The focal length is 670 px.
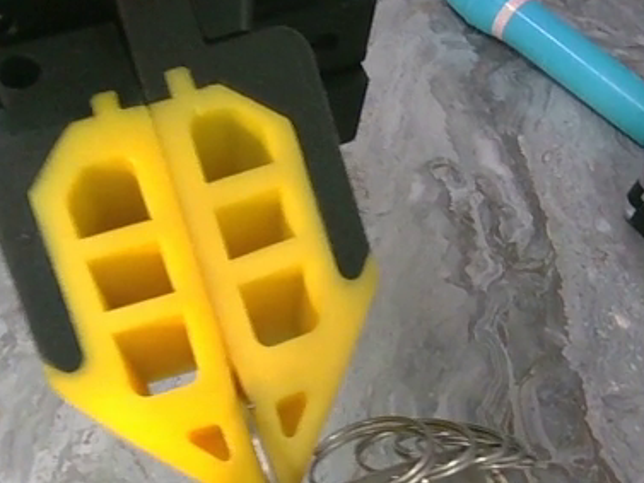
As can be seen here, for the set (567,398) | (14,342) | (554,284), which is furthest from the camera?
(554,284)

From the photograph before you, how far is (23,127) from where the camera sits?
93mm

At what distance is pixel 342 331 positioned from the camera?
0.099m

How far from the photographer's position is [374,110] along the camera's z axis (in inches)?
18.02

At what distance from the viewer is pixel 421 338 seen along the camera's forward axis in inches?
13.48

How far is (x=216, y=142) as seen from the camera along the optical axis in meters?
0.102

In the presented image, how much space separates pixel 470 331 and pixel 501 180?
123 millimetres

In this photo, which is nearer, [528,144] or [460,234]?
[460,234]

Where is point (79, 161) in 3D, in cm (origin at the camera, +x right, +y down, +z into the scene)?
(-3.4, -1.1, 9.3)

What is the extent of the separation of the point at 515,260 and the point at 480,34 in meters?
0.228

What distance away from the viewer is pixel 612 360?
1.148 feet

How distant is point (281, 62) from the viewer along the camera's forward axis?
0.101 metres

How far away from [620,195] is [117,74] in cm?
40.3

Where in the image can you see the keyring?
(426, 465)

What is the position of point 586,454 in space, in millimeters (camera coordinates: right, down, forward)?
(124, 100, 312)

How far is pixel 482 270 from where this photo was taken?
37.8 cm

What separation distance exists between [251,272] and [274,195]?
1.2 cm

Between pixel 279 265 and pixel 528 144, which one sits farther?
pixel 528 144
